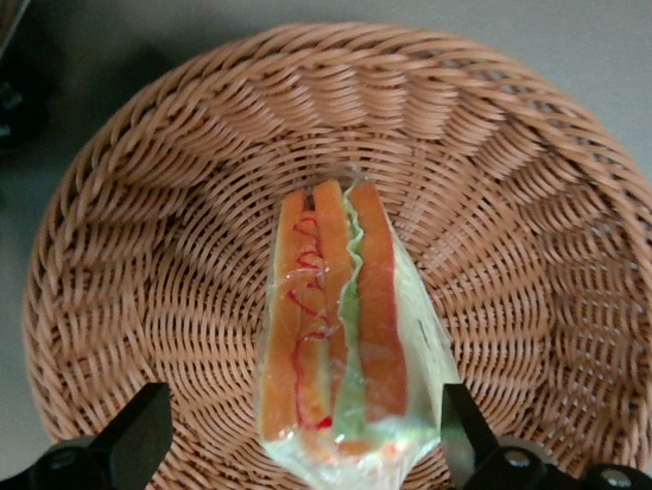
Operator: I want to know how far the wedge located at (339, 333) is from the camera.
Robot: 143 mm.
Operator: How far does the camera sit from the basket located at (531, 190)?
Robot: 208 mm.
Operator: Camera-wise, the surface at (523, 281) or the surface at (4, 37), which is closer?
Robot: The surface at (4, 37).
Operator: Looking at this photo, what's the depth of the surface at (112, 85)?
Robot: 231 mm.
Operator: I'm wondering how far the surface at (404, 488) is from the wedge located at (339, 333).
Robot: 173 mm.
